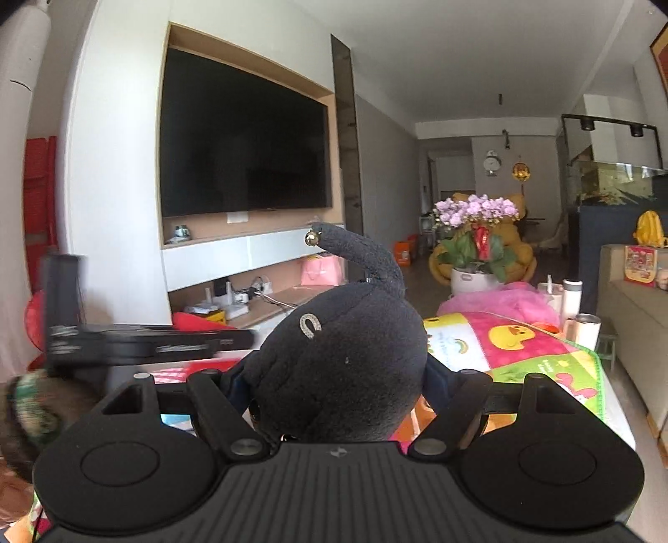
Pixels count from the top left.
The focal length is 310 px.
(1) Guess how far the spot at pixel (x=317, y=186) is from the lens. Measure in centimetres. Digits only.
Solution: 240
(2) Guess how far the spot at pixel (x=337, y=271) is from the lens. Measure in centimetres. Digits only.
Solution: 257
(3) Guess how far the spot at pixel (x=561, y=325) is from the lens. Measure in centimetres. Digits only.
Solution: 77
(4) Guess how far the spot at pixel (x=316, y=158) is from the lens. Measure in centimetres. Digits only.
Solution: 235
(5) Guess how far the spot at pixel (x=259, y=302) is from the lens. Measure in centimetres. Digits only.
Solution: 208
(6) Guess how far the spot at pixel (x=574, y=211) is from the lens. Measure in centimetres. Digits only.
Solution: 178
